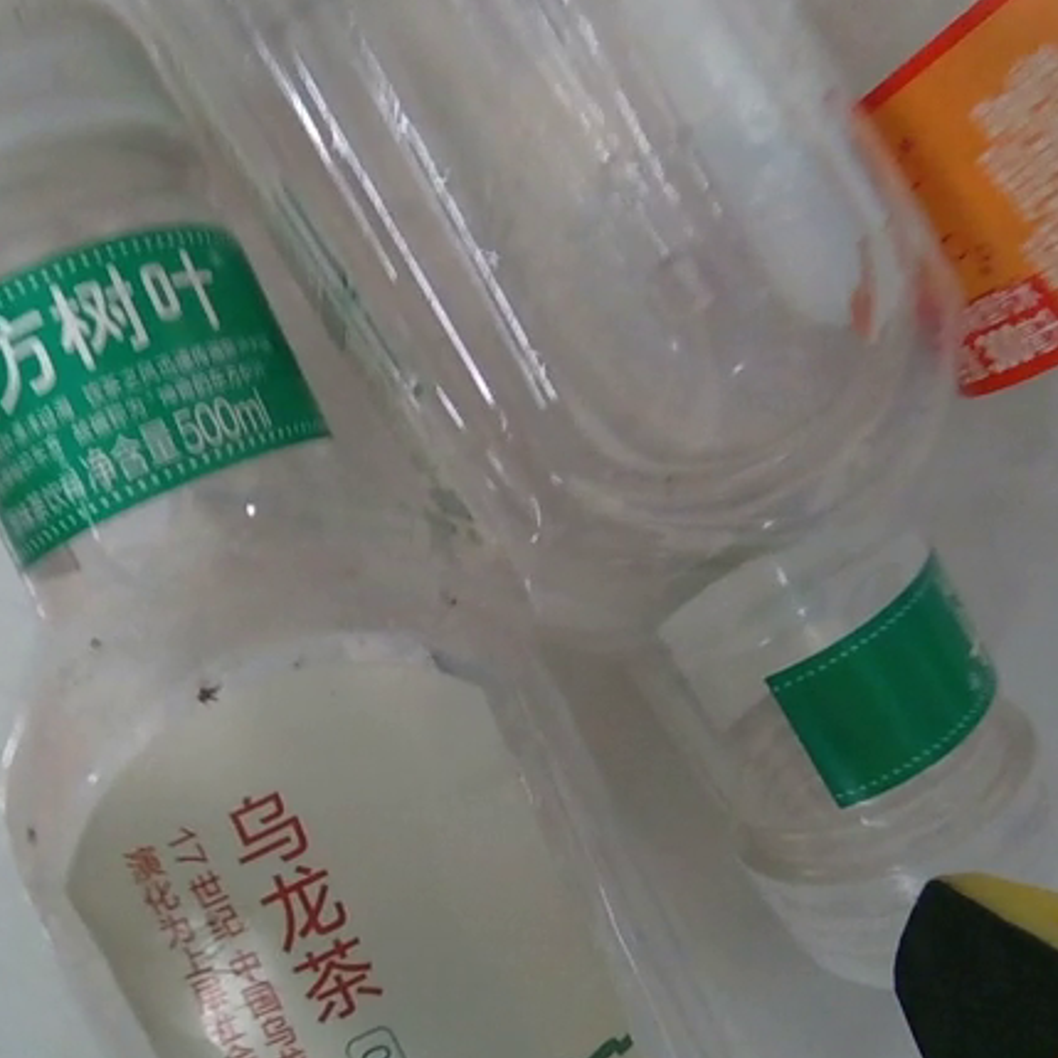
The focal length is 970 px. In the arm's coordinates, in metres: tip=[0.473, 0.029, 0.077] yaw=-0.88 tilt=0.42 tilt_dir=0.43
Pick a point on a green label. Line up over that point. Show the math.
Green label: at (117, 371)
Going straight down, the gripper lands at: (425, 913)
Error right in the image ≈ -0.030 m
Error up in the image ≈ 0.053 m
Image right, in the arm's axes = (cos(yaw), sin(yaw)) = (cos(-0.88), sin(-0.88)) = (0.637, -0.771)
Image up, in the arm's axes = (-sin(yaw), cos(yaw)) = (0.771, 0.637)
Move = error right × image right + error up × image up = -0.030 × (0.637, -0.771) + 0.053 × (0.771, 0.637) = (0.022, 0.057) m
Goal = tip + move = (0.473, 0.029) + (0.022, 0.057) = (0.495, 0.086) m
Distance to move = √(0.022² + 0.057²) = 0.061 m
Lined up already (within 0.02 m)? 0.061 ≥ 0.02, so no
